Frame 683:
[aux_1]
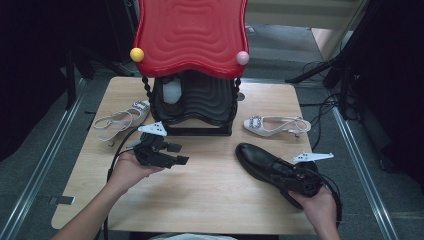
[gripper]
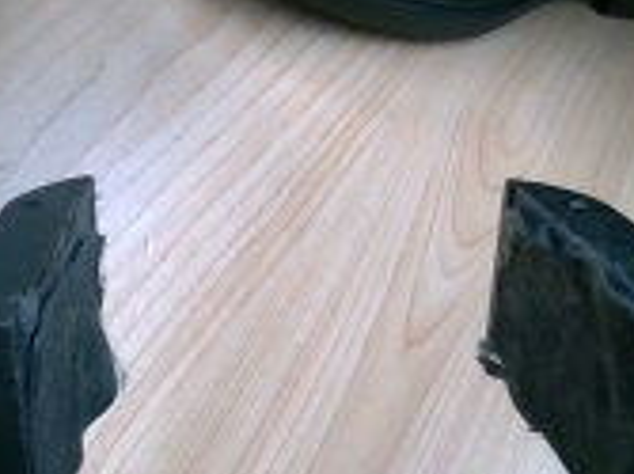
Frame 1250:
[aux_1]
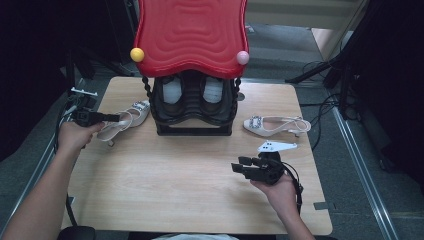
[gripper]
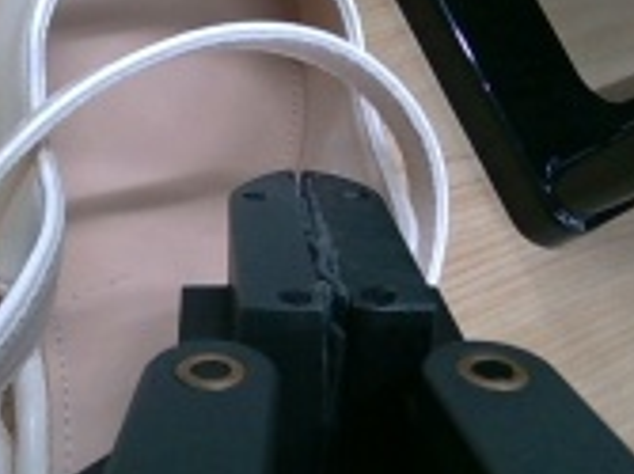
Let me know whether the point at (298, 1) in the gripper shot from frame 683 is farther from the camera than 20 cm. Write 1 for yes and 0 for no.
1
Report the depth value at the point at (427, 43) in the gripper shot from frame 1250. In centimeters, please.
23.5 cm
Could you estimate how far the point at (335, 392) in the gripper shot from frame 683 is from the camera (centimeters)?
23.6 cm
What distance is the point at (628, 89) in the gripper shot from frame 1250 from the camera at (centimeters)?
27.1 cm
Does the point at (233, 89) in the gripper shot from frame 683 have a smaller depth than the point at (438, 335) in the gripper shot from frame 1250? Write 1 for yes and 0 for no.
0
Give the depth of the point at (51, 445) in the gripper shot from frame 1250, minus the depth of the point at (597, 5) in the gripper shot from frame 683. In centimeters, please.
-24.7 cm
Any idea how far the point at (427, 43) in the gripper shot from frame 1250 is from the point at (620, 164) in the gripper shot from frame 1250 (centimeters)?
6.2 cm
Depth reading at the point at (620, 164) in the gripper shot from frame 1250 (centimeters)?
21.0 cm
